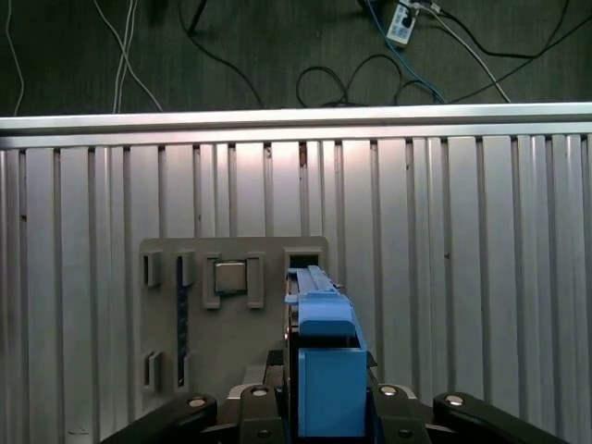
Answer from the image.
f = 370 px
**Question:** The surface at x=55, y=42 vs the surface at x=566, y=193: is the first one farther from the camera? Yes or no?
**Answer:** yes

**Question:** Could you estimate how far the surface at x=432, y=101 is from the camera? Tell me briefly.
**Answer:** Roughly 1263 millimetres.

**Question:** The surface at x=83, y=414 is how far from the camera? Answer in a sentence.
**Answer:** It's 409 millimetres away.

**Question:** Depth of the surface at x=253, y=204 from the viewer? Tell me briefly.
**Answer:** 415 millimetres or so.

